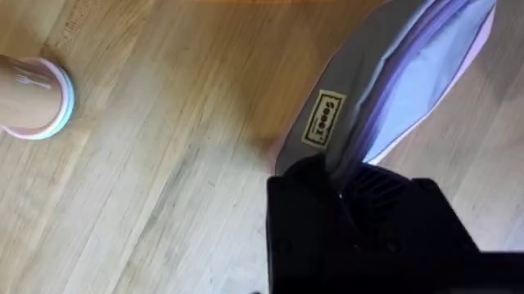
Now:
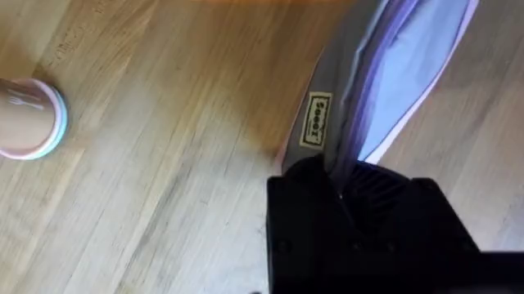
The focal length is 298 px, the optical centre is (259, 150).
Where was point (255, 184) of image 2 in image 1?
[262, 167]
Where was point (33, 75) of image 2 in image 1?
[40, 54]
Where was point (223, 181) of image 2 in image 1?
[230, 163]
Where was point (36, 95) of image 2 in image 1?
[43, 75]
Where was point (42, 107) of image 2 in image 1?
[49, 87]
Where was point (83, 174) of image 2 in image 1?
[91, 154]
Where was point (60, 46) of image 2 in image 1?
[66, 24]
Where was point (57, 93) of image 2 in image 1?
[64, 73]
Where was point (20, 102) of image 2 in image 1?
[27, 81]
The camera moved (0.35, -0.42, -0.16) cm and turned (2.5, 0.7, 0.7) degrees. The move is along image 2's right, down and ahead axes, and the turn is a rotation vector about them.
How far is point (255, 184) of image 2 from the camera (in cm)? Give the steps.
Same point in image 1: (262, 167)
Lens distortion: small
Without the rotation = (262, 167) rotated by (-2.5, -0.7, -0.7) degrees = (259, 180)
Disparity in x = 259 − 255 = 4 px, too small to triangulate
Depth ≈ 27.1 cm
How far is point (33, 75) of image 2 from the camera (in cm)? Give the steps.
Same point in image 1: (40, 54)
Lens distortion: small
Without the rotation = (40, 54) rotated by (-2.5, -0.7, -0.7) degrees = (36, 70)
Disparity in y = 70 − 75 = -5 px, too small to triangulate
Depth ≈ 30.8 cm
